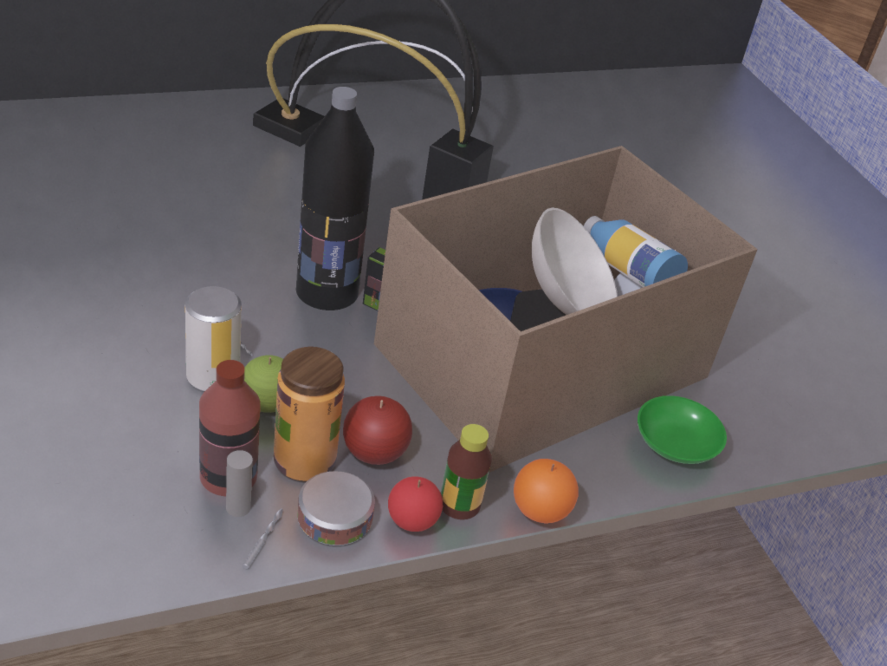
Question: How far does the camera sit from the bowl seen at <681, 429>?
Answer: 1.46m.

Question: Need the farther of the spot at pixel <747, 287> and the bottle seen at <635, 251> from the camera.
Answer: The spot at pixel <747, 287>.

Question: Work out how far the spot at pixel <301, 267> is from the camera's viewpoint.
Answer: 1.53m.

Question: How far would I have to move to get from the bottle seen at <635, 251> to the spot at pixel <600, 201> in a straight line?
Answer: 0.18m.

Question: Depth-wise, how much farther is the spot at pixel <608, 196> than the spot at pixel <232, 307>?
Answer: 0.26m.

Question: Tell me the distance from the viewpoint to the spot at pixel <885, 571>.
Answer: 2.11m.

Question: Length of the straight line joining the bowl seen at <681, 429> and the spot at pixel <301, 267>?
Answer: 0.55m.

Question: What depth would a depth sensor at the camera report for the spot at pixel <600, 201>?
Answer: 1.60m.

